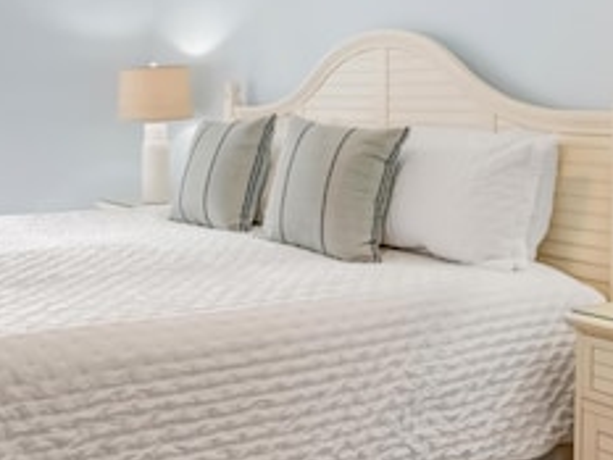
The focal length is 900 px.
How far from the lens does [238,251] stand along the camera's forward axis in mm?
2816

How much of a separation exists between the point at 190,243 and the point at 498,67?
1.16 metres

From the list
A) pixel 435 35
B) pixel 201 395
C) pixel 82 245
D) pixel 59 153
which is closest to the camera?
pixel 201 395

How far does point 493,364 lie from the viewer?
2416 millimetres

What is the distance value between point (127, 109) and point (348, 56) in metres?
1.19

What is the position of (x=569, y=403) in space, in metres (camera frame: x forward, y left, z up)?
(2.59, -0.64, -0.43)

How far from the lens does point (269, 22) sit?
400 centimetres

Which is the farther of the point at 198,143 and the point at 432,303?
the point at 198,143

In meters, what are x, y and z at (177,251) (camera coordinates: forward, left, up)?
(2.77, 0.40, -0.07)

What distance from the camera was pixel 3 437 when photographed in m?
1.62

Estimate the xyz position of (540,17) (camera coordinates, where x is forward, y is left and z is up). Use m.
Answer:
(2.95, -0.71, 0.67)

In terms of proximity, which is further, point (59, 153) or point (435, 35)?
point (59, 153)

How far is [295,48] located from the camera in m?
3.88

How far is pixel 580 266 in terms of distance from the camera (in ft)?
9.44

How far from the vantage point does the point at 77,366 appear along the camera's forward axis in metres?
1.73

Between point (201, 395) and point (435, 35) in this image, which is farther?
point (435, 35)

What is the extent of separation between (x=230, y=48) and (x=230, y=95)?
275mm

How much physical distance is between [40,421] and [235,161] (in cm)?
175

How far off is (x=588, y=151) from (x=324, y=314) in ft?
3.62

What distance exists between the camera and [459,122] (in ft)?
10.3

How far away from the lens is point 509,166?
278 centimetres

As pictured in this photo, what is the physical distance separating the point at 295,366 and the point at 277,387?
64mm

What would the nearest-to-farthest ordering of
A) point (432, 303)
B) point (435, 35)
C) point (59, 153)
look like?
point (432, 303) → point (435, 35) → point (59, 153)
